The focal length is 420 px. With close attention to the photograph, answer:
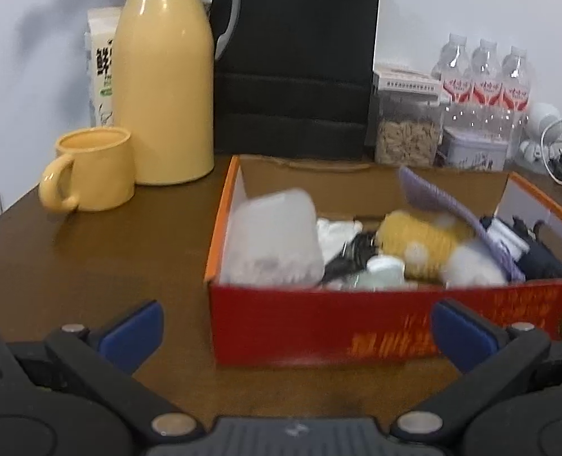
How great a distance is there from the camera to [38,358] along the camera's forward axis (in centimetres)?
8.3

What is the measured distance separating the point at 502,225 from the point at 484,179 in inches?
6.27

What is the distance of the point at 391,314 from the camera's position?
24.6 cm

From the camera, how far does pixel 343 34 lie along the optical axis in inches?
22.31

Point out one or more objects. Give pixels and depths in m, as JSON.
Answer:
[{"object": "red cardboard box", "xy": [359, 325], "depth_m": 0.251}, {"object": "snack jar", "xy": [407, 131], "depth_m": 0.614}, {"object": "yellow mug", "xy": [92, 170], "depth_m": 0.436}, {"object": "yellow thermos", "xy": [165, 72], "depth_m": 0.470}, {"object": "black paper bag", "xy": [297, 49], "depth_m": 0.587}, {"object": "yellow plush", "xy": [421, 243], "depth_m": 0.344}]

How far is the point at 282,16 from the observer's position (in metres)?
0.568

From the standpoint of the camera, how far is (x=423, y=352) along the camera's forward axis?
0.269 meters

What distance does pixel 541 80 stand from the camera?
672 mm

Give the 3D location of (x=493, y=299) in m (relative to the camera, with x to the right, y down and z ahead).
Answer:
(0.137, 0.048, 0.246)

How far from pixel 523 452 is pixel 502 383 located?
0.074ft

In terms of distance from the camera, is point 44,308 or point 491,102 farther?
point 491,102

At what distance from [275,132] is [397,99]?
195mm

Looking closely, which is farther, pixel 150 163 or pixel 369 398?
pixel 150 163

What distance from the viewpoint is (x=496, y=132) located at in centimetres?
68.1

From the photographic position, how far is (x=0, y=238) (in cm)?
39.2

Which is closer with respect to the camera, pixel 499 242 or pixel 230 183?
pixel 499 242

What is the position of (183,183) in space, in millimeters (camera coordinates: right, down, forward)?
(-129, -58, 542)
